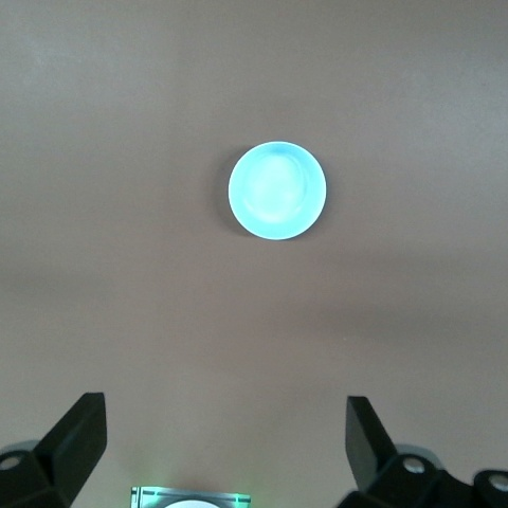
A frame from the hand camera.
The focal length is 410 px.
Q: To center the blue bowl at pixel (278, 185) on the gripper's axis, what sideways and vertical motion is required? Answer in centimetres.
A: right 4.3 cm / up 10.7 cm
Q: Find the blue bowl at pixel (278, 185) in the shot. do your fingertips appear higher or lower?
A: lower
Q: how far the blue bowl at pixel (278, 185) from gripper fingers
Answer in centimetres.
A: 40.2 cm
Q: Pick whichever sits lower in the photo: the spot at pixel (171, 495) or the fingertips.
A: the spot at pixel (171, 495)
